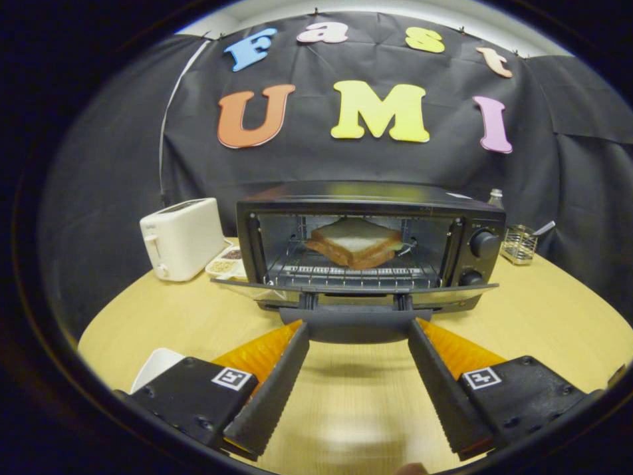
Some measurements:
Query: I'd like to know which is nearer the camera: the black toaster oven @ (368, 198) or the spot at (338, 145).
Result: The black toaster oven @ (368, 198).
Query: Work out whether the spot at (465, 216) or the white slot toaster @ (180, 238) is the more distant one.
Result: The white slot toaster @ (180, 238).
Query: Please report the distance between the lens and the spot at (521, 249).
Result: 36.1 cm.
Query: Can you estimate how far the black toaster oven @ (368, 198) is from the white slot toaster @ (180, 238)?
Result: 36.1 cm.
Query: Straight-line distance, the spot at (224, 360) to the spot at (521, 249)?
Result: 61.8 cm.
Query: Which is nearest the camera out of the spot at (306, 165) and the spot at (366, 336)?
Result: The spot at (366, 336).
Query: Guess how far the spot at (224, 360) is from the lens.
Result: 8.8 cm.
Query: What's the distance from my viewpoint to the spot at (310, 313)?
Result: 14.1 cm.
